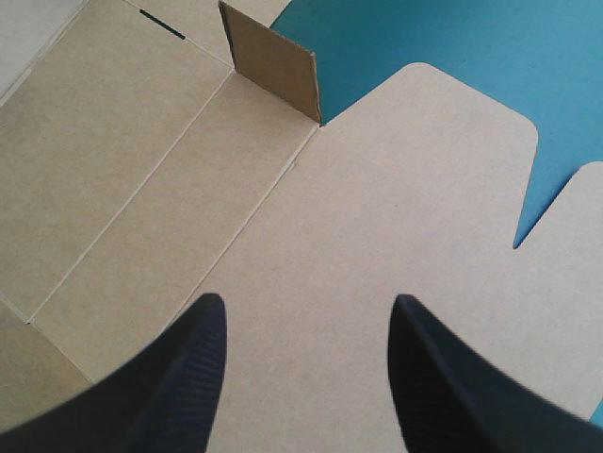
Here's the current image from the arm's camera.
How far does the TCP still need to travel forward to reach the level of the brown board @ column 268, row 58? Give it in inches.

11.1 in

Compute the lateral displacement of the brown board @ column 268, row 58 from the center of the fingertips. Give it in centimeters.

left 2.7 cm

